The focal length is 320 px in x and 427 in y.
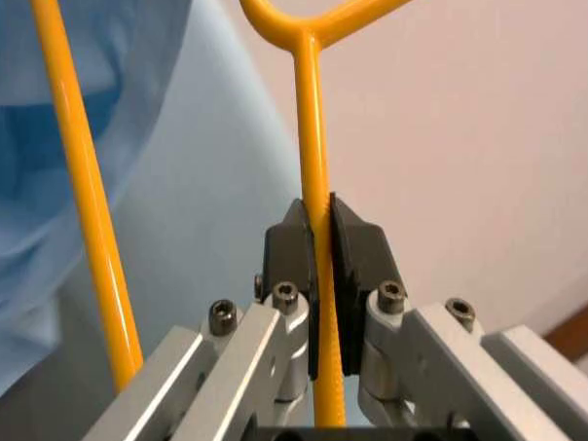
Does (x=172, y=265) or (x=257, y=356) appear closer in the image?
(x=257, y=356)

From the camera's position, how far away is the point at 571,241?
1.969 ft

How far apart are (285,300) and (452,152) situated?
1.837 feet

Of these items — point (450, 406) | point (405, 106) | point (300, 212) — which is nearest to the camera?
point (450, 406)

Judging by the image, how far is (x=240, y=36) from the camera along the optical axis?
49.4 centimetres

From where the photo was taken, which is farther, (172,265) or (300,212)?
(172,265)

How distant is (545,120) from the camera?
22.65 inches

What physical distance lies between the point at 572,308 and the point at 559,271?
6.5 cm

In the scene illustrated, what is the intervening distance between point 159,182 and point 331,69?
30.2 centimetres

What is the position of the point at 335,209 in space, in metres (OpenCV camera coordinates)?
(0.016, -0.003, 0.126)

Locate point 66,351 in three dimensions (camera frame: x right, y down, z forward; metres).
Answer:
(-0.328, 0.142, 0.444)

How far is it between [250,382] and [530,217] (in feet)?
2.255

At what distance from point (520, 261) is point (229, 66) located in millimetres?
584

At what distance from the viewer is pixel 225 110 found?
18.96 inches

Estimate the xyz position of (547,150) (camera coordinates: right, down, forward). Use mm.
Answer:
(464, -96, 581)

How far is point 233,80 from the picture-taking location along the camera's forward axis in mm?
491

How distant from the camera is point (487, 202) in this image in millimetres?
575

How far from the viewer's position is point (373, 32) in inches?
20.66

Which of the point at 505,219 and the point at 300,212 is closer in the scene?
the point at 300,212

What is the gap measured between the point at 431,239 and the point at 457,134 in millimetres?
145

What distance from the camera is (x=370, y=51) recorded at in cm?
52.5

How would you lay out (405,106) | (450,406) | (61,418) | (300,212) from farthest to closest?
(405,106), (61,418), (300,212), (450,406)

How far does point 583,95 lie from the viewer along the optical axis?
0.580 metres
